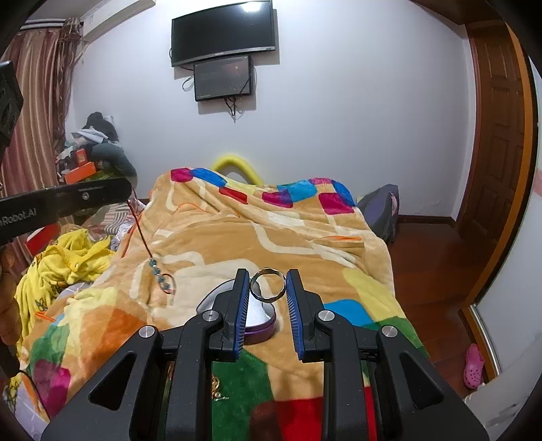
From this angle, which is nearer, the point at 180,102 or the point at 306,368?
the point at 306,368

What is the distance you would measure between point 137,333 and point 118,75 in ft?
6.788

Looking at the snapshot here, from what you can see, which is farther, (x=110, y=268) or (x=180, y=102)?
(x=180, y=102)

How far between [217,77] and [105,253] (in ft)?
3.981

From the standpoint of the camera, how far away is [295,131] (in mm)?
1320

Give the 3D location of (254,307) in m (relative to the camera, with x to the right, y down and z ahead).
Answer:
(-0.013, 0.113, 0.269)

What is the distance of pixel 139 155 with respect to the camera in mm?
1487

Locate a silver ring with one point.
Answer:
(268, 284)

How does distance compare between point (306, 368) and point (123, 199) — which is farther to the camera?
point (306, 368)

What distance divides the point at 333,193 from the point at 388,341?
714 mm

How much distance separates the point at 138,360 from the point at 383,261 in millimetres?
544

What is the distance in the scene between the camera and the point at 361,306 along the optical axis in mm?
272

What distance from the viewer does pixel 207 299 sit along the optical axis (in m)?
0.264

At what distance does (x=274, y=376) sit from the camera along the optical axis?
18.2 cm

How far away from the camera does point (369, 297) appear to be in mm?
287

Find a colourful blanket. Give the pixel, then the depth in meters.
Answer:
[271, 234], 0.436 meters

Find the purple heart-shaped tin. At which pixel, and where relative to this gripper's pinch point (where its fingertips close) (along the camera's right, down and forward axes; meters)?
(261,317), offset (-0.004, 0.082, 0.119)

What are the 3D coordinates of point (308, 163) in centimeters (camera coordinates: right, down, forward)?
(32.1, -43.8, 142.5)

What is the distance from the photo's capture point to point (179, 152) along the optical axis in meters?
1.462

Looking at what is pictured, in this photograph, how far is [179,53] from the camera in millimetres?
1003
